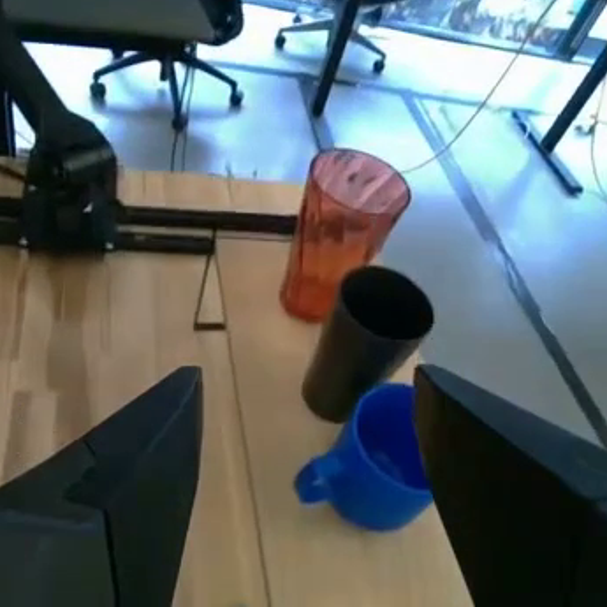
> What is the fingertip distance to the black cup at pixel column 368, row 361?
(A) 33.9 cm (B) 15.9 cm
A
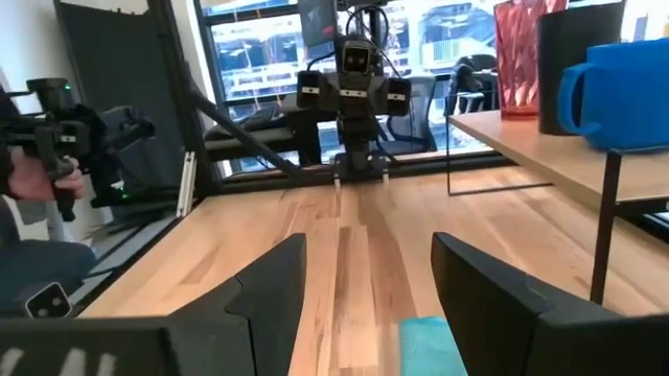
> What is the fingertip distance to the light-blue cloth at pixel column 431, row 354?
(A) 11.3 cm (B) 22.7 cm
B
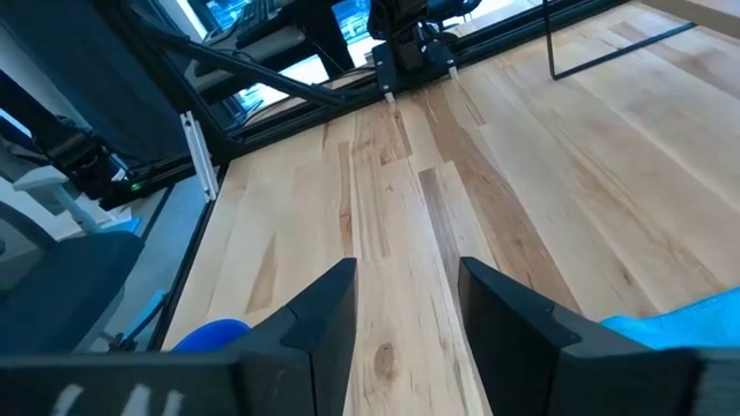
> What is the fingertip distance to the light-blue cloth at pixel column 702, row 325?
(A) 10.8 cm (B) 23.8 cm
B
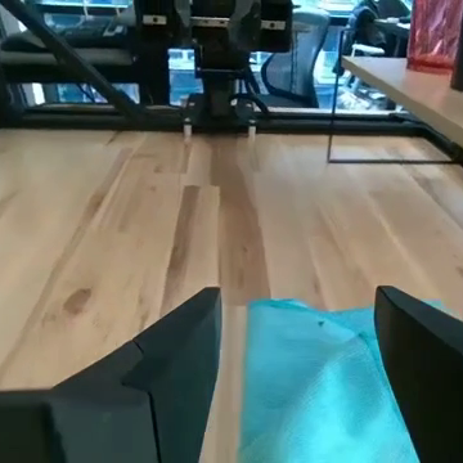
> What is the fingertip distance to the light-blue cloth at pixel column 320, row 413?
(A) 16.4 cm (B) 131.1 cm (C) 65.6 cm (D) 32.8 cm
A
